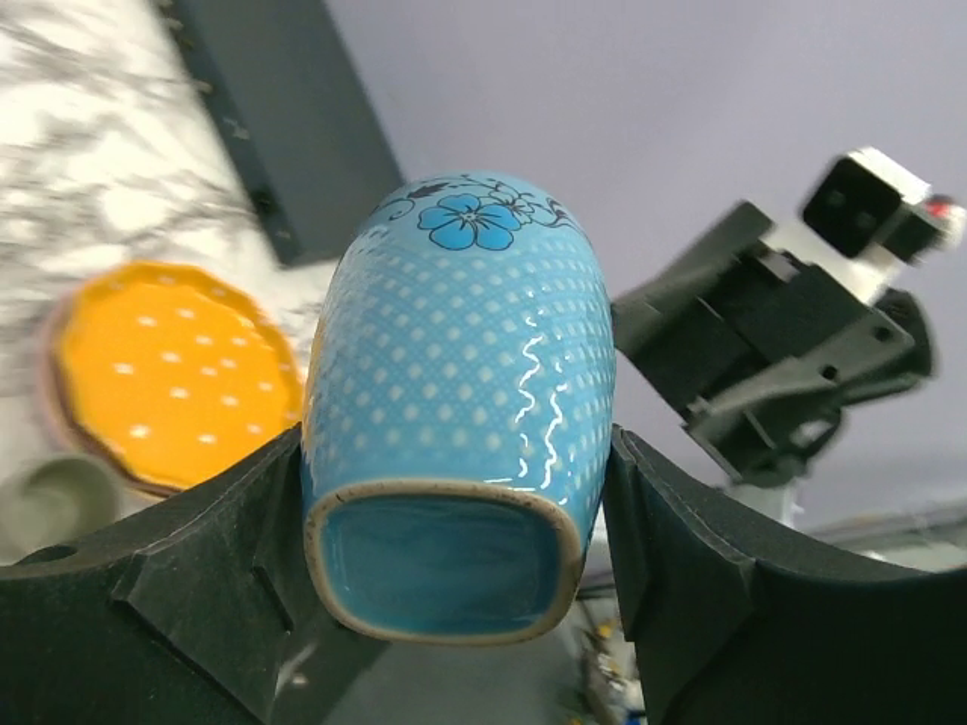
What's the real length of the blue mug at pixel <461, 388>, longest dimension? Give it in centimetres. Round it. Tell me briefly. It's 11 cm long.
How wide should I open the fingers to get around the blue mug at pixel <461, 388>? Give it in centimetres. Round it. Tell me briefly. roughly 6 cm
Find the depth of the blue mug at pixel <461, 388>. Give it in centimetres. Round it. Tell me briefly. 11 cm.
